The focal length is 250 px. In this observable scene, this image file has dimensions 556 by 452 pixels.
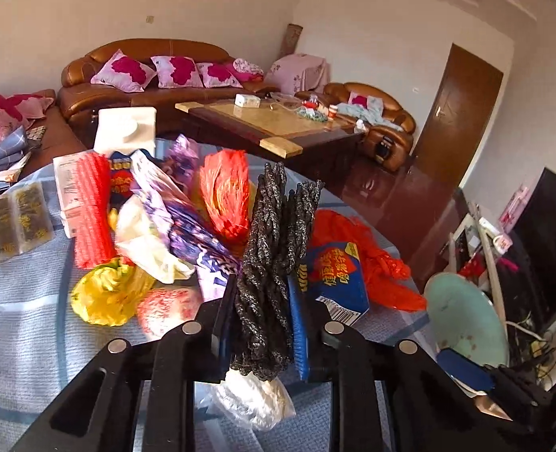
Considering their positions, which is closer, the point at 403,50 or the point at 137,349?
the point at 137,349

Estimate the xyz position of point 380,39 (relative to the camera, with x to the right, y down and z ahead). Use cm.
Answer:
(162.8, -280.3, 271.5)

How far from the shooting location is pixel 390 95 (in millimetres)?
2828

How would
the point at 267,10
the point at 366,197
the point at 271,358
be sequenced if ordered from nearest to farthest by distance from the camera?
1. the point at 271,358
2. the point at 366,197
3. the point at 267,10

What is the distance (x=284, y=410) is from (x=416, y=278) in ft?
4.642

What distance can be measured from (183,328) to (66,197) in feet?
0.740

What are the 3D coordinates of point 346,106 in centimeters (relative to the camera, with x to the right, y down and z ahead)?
(82.9, -141.3, 262.3)

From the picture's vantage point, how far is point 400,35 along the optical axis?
2.524m

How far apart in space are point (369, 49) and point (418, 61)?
796 millimetres

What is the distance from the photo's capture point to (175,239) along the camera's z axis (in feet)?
0.464

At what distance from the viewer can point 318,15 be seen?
2.990m

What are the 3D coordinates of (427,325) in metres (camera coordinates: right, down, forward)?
(0.169, 0.111, 0.224)

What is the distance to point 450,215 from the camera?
227.2 centimetres

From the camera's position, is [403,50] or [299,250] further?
[403,50]

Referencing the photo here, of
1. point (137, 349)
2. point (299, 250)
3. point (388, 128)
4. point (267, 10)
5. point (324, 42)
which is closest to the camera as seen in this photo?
point (137, 349)

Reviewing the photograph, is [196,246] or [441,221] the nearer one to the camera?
[196,246]

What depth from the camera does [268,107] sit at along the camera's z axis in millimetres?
1543

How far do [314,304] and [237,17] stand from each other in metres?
3.750

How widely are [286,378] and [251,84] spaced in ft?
9.191

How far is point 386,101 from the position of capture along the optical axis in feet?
9.103

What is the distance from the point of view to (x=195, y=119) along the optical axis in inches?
46.89

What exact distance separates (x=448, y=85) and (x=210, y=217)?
404.2 cm

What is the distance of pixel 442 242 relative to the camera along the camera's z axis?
1717mm
